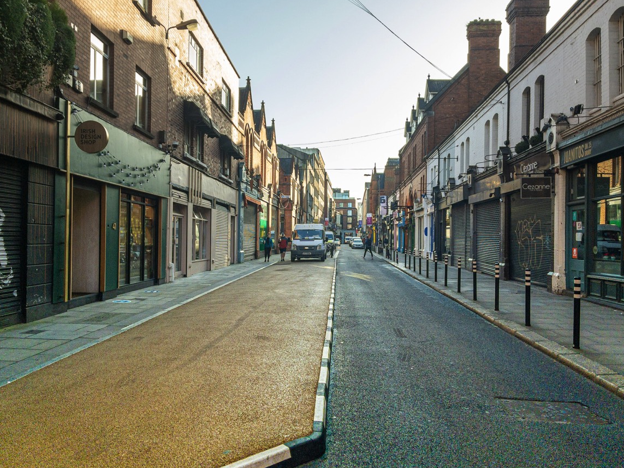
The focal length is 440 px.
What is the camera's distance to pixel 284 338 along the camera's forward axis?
6.73 m

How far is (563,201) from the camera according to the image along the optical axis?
1225 centimetres

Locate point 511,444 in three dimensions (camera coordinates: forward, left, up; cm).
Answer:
(354, -160, -169)

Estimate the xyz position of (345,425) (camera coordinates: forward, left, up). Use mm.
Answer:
(3828, -295, -1672)

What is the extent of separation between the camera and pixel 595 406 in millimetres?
4445

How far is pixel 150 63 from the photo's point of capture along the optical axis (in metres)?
13.5

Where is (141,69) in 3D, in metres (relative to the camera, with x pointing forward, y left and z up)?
(12.90, 5.05, 4.87)

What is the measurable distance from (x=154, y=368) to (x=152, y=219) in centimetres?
952

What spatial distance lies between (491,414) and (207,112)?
18115 mm

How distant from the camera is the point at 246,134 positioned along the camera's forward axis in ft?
93.4

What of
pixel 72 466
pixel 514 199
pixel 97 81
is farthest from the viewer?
pixel 514 199

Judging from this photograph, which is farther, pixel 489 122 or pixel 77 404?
pixel 489 122

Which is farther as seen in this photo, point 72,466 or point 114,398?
point 114,398

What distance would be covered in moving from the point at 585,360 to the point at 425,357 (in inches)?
80.2

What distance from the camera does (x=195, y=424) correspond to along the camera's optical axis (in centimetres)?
364

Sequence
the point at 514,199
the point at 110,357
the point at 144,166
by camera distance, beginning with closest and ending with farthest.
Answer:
1. the point at 110,357
2. the point at 144,166
3. the point at 514,199

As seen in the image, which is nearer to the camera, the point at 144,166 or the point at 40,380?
the point at 40,380

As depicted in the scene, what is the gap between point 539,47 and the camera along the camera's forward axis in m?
13.8

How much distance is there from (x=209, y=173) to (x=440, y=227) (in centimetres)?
1551

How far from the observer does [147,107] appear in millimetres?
13622

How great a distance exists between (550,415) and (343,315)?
5.34 metres

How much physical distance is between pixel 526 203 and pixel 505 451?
13.6 meters

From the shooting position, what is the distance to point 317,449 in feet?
11.0
